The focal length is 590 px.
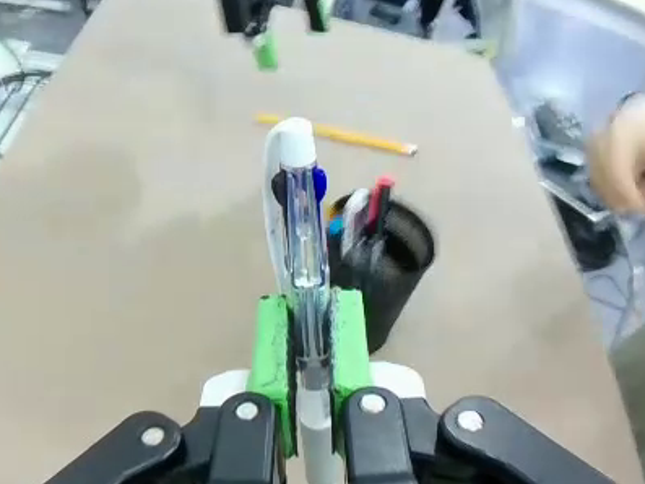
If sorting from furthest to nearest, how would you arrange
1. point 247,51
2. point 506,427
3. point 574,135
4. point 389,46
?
point 574,135, point 389,46, point 247,51, point 506,427

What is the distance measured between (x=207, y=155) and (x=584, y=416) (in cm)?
42.3

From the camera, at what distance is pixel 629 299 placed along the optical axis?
195.2 centimetres

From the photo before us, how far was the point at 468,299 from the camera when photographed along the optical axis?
0.520 metres

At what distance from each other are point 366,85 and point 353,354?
65.1 cm

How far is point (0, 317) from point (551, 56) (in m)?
3.337

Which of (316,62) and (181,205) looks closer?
(181,205)

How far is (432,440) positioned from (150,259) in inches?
15.44

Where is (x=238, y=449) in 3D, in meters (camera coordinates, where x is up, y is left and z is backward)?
(-0.034, 0.014, -0.092)

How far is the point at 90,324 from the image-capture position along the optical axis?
0.401m

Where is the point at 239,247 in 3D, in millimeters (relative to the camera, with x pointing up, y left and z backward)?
(-5, 69, -490)

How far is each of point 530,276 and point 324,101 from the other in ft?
1.013

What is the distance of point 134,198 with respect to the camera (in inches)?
19.45

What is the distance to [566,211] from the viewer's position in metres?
2.140

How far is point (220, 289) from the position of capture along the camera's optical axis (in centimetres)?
45.6

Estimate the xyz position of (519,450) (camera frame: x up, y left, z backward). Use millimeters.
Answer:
(-34, -32, -87)

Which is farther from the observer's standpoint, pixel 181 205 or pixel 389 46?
pixel 389 46

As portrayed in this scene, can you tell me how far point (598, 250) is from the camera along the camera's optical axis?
6.706 feet

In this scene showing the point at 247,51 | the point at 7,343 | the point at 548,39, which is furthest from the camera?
the point at 548,39

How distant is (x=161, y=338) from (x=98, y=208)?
5.44 inches

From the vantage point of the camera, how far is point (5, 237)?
0.426 metres

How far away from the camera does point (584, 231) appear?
2089 mm

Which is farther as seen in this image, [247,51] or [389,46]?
[389,46]
